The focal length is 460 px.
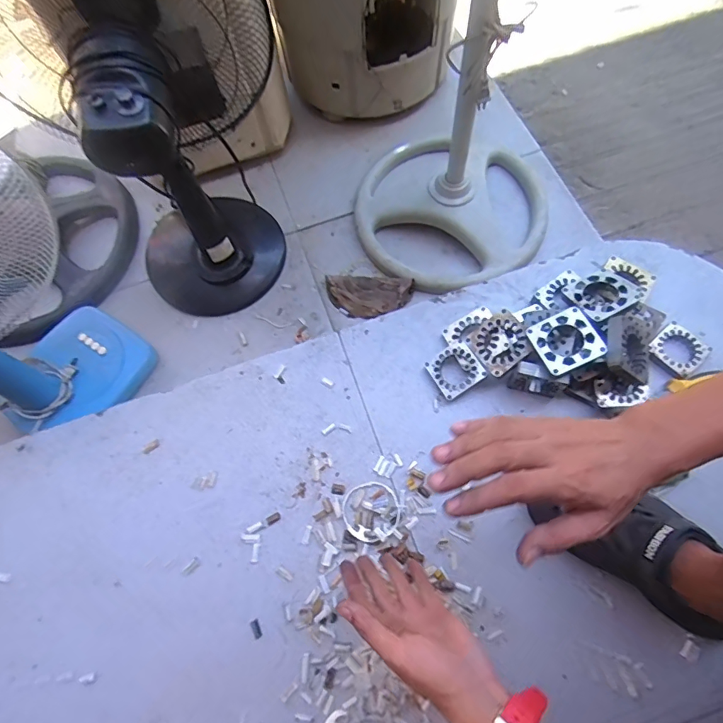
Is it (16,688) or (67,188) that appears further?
(67,188)

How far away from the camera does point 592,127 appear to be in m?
1.381

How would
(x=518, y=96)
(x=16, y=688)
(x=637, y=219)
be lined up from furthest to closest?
(x=518, y=96) → (x=637, y=219) → (x=16, y=688)

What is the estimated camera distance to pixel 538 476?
31.1cm

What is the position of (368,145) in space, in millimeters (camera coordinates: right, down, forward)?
(16, -526, 1125)

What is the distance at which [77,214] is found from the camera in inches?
42.01

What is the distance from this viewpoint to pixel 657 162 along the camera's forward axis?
3.941ft

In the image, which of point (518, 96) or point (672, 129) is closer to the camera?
point (672, 129)

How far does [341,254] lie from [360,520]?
23.53 inches

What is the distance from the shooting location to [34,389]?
2.672 feet

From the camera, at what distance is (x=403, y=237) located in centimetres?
99.8

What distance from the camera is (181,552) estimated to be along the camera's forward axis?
2.005 feet

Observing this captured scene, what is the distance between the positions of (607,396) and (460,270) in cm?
45.1

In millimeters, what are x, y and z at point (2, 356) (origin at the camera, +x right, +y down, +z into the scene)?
(-588, -8, 755)

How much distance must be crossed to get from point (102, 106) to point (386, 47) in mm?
982

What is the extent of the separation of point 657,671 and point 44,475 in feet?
2.708

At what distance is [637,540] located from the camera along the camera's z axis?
492 millimetres

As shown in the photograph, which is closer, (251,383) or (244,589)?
(244,589)

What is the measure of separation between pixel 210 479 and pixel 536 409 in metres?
0.469

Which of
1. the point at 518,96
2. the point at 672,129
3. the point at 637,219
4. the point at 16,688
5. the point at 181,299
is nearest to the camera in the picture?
the point at 16,688

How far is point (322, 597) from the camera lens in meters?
0.580

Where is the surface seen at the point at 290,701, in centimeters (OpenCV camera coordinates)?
(-8.4, 40.1, 54.4)

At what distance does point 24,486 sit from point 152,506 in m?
0.190
